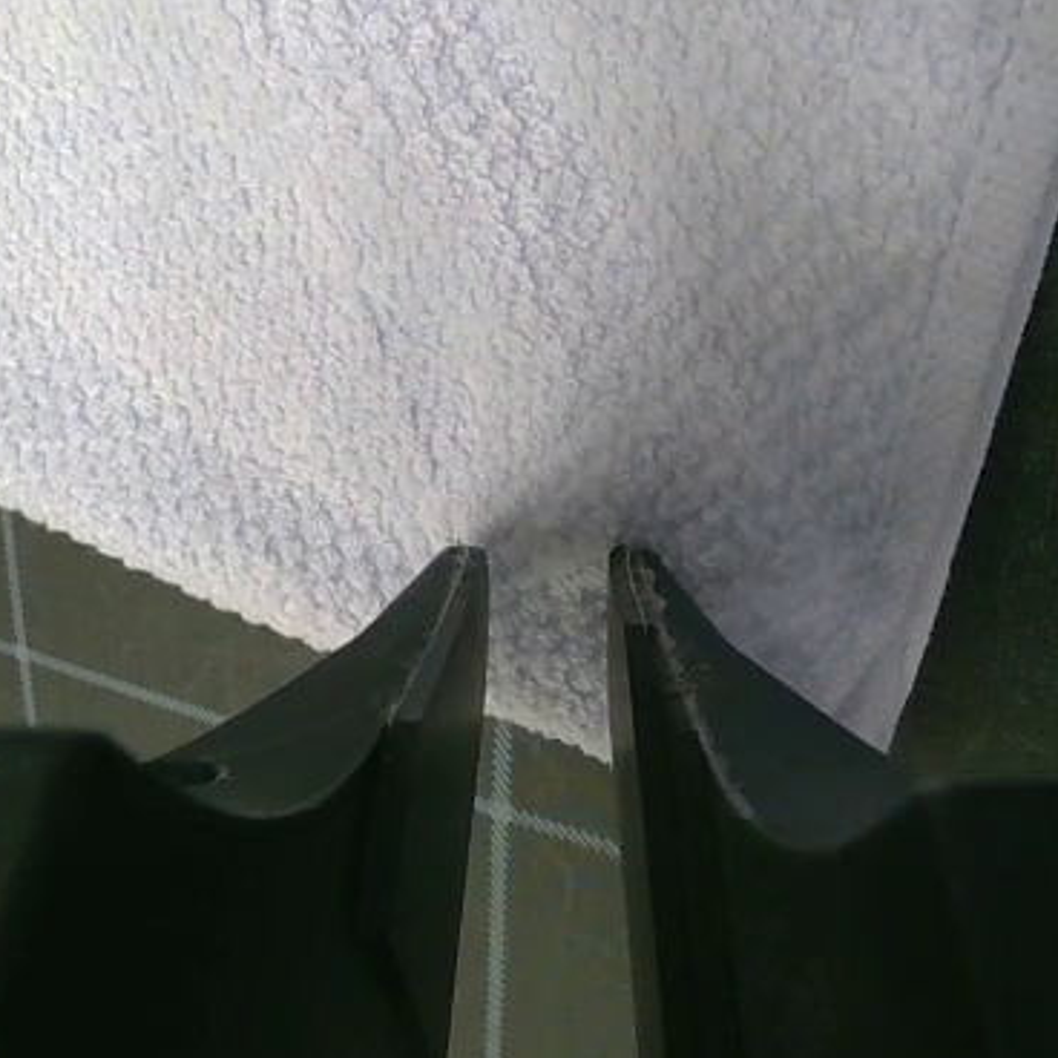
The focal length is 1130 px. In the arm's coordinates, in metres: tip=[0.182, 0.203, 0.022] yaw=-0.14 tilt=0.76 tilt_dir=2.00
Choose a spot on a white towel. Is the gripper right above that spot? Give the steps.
White towel: pixel (294, 176)
Going straight down, the gripper lands at: (563, 572)
Gap right in the image ≈ -0.037 m
Gap up in the image ≈ 0.052 m
Image right, in the arm's axes = (cos(yaw), sin(yaw)) = (cos(-0.14), sin(-0.14)) = (0.990, -0.140)
Image up, in the arm's axes = (-sin(yaw), cos(yaw)) = (0.140, 0.990)
Move = gap right * image right + gap up * image up = -0.037 * (0.990, -0.140) + 0.052 * (0.140, 0.990) = (-0.029, 0.057) m
New position = tip + move = (0.182, 0.203) + (-0.029, 0.057) = (0.153, 0.260) m
Distance to move = sqrt((-0.029)^2 + 0.057^2) = 0.064 m
Lined up (within 0.02 m)? 0.064 >= 0.02, so no
